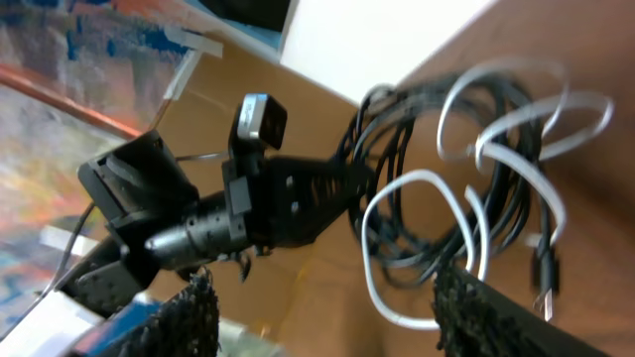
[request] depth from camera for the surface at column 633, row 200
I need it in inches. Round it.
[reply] 9 inches
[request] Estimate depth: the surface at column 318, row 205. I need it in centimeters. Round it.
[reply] 24 centimeters
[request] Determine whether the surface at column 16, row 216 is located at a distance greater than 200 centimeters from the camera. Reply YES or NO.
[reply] NO
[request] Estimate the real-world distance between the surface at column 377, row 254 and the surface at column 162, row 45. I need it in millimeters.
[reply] 1007 millimeters
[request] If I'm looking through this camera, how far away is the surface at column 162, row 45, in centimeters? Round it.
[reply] 97 centimeters
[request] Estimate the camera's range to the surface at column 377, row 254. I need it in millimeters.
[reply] 223 millimeters
